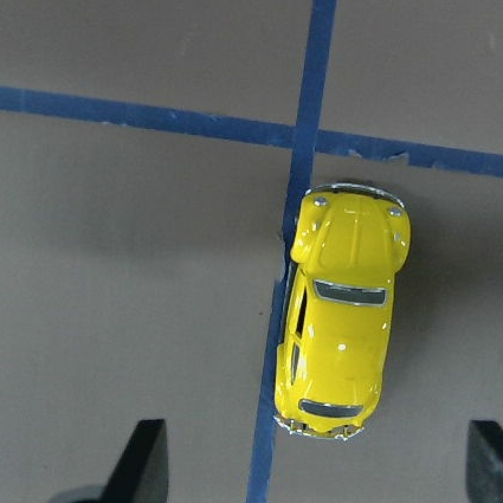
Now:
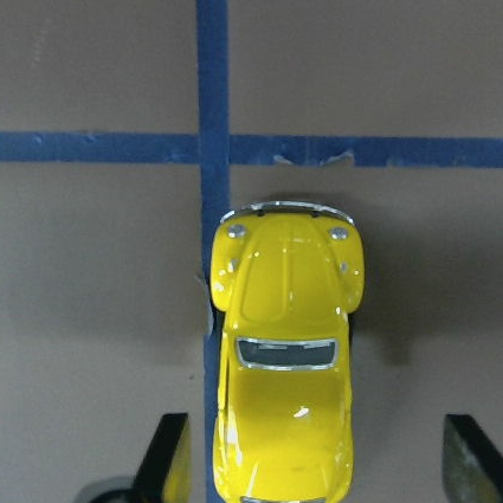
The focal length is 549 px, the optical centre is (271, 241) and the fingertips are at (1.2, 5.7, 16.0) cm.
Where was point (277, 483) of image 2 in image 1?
[332, 388]
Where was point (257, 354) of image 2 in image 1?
[329, 292]
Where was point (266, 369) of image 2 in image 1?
[335, 303]
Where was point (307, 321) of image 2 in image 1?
[366, 273]
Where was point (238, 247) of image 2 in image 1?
[321, 214]
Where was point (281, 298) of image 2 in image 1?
[349, 254]
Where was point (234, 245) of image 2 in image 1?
[318, 212]
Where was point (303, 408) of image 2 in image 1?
[359, 333]
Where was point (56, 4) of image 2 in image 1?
[203, 14]
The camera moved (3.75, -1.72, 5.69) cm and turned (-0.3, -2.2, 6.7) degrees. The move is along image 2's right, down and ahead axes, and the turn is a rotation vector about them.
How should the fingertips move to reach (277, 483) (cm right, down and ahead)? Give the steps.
Match in image 1: (332, 388)
Lens distortion: small
Without the rotation = (332, 388) rotated by (0.3, 2.2, -6.7) degrees = (370, 376)
Shift in y = 376 - 483 = -107 px
Pixels from centre = 376 - 241 = 135 px
Depth = (focal length * move down - pixels from centre * move ahead) / shift = (549 * (-1.72) - 135 * 5.69) / (-107) = (-944.28 - 768.15) / (-107) = -1712.43 / (-107) = 16.0 cm
Right of the camera = (x - centre x) * depth / focal length = (277 - 271) * 16.0 / 549 = 0.2 cm
Down from the camera = (y - centre y) * depth / focal length = (483 - 241) * 16.0 / 549 = 7.1 cm
Offset = (right, down, depth) - fingertips = (0.2, 7.1, 16.0) - (1.2, 5.7, 16.0) = (-1.0, 1.4, 0.0) cm
Between the fingers? maybe
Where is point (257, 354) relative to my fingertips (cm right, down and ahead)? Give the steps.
Match in image 1: (329, 292)
Lens distortion: small
Without the rotation = (329, 292) rotated by (0.3, 2.2, -6.7) degrees = (356, 281)
Shift in x = 356 - 257 = 99 px
Pixels from centre = 356 - 271 = 85 px
Depth = (focal length * move right - pixels from centre * move ahead) / shift = (549 * 3.75 - 85 * 5.69) / 99 = (2058.75 - 483.65) / 99 = 1575.1 / 99 = 15.9 cm
Right of the camera = (x - centre x) * depth / focal length = (257 - 271) * 15.9 / 549 = -0.4 cm
Down from the camera = (y - centre y) * depth / focal length = (354 - 241) * 15.9 / 549 = 3.3 cm
Offset = (right, down, depth) - fingertips = (-0.4, 3.3, 15.9) - (1.2, 5.7, 16.0) = (-1.6, -2.4, -0.1) cm
Between the fingers? no
